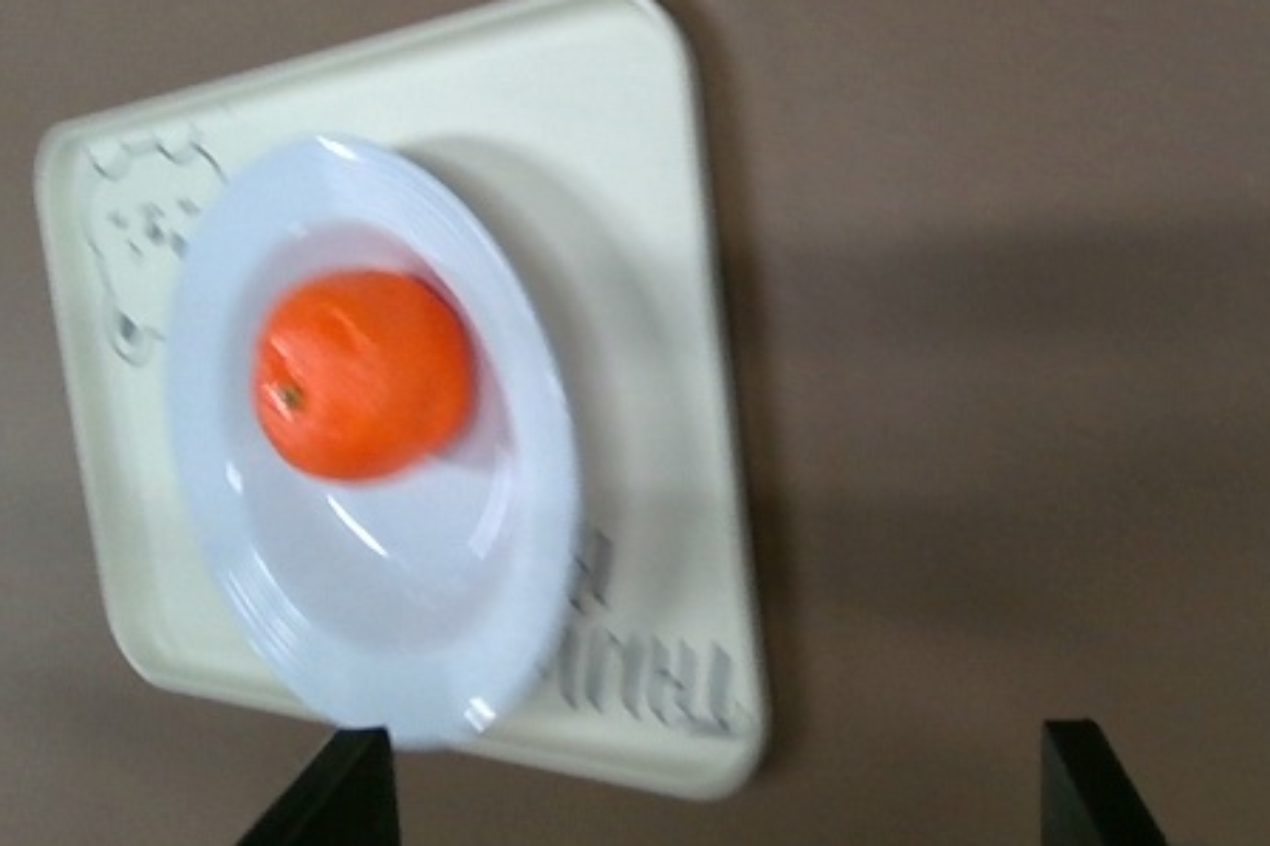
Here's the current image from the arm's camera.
### What is the distance between the camera and the orange (centimetres)? Round it.
36

### Is the orange's width under 14 centimeters? True or false?
true

### The plate at (400, 601) or the tray, farther from camera?
plate

